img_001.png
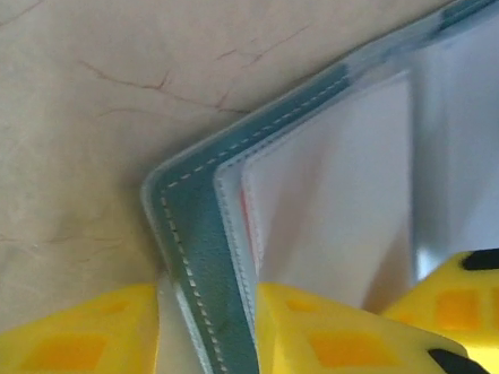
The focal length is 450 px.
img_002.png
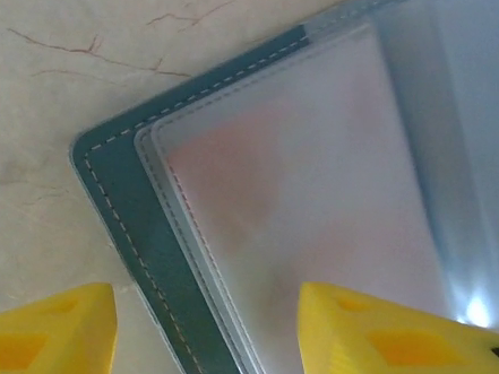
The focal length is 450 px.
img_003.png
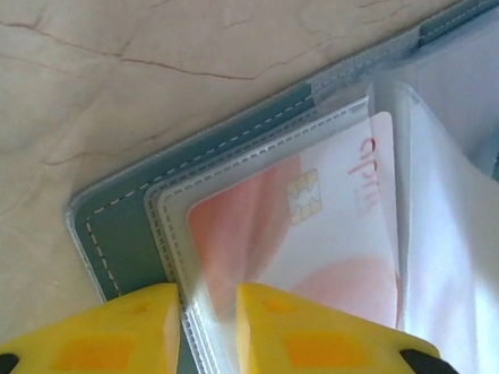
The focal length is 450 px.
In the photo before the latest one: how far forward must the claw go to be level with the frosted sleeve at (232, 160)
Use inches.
1.1 inches

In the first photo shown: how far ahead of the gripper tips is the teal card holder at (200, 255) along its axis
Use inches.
0.3 inches

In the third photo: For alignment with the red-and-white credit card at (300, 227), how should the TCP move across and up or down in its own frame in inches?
0.9 inches to the right, 0.3 inches up

